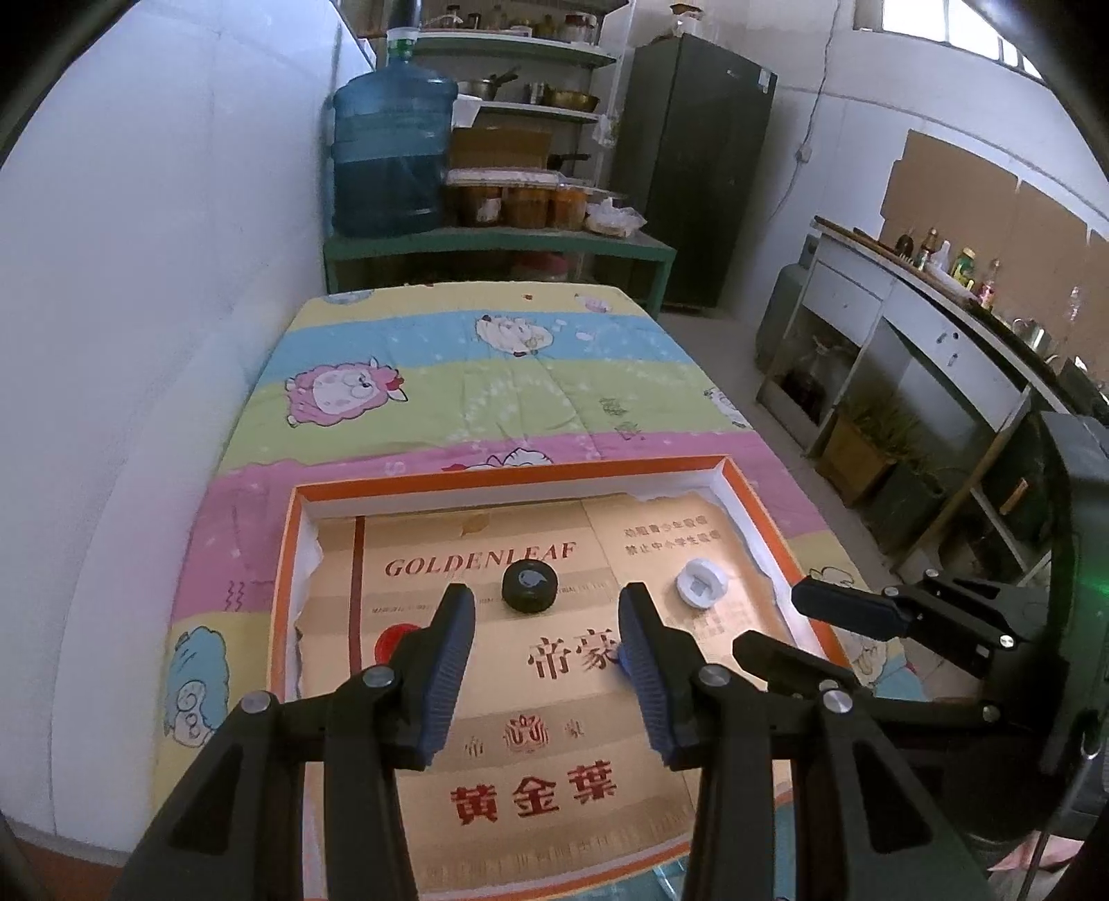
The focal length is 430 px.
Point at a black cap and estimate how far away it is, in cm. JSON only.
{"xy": [529, 586], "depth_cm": 21.9}
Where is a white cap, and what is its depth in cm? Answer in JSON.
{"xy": [702, 583], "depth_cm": 23.7}
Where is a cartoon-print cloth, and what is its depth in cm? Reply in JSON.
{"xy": [471, 373], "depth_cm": 39.0}
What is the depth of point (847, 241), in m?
0.876
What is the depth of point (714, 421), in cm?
39.3
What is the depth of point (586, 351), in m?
0.453
